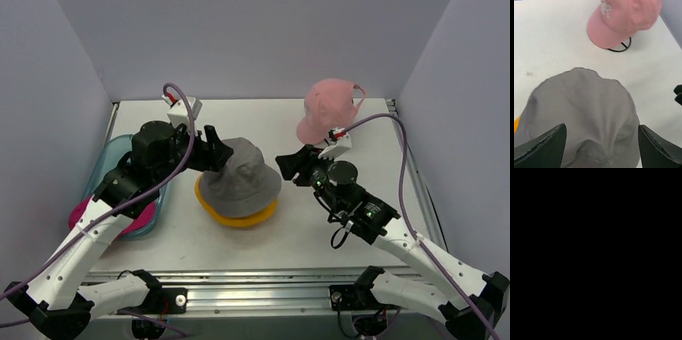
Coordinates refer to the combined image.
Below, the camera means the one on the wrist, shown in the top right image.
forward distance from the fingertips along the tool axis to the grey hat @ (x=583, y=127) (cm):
4
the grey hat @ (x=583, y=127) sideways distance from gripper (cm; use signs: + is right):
-3
